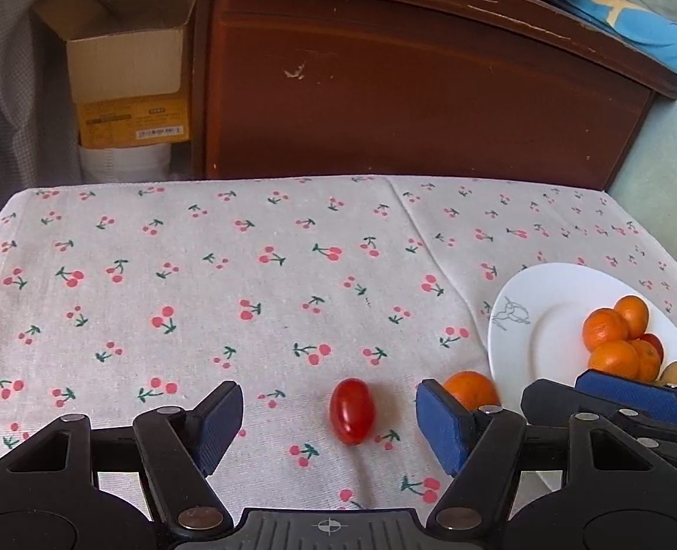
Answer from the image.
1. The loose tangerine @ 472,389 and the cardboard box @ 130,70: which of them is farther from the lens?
cardboard box
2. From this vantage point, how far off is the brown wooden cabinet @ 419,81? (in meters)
0.315
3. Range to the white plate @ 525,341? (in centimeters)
23.5
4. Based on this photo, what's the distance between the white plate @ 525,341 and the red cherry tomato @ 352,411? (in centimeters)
11.6
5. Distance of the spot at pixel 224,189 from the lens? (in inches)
11.4
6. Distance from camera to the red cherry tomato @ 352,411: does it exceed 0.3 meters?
nope
